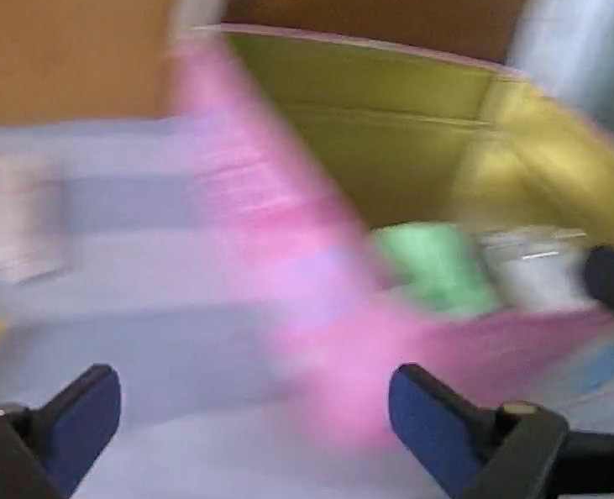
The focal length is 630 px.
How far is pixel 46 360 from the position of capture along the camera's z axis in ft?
0.755

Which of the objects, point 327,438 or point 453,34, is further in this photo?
point 453,34

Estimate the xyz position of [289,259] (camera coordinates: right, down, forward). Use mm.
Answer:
(-7, 4, 266)

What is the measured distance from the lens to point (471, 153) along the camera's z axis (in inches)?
21.71

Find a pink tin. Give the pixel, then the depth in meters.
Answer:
(290, 243), 0.265 meters

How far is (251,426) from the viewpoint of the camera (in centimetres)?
23.6

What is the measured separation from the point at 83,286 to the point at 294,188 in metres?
0.106

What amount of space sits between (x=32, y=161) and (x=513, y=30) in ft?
1.608

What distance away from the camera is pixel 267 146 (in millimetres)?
279

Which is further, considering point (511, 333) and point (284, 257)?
point (284, 257)

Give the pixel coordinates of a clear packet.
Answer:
(530,263)

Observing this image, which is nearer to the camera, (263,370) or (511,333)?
(511,333)

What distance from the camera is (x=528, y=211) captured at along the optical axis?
505mm

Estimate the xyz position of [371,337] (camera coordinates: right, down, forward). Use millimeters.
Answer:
(22, 30, 214)

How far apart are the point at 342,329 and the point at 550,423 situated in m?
0.137

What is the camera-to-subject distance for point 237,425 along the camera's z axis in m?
0.234

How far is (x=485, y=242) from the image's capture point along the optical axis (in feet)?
1.279

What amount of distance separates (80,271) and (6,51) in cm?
21.2

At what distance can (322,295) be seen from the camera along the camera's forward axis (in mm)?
242
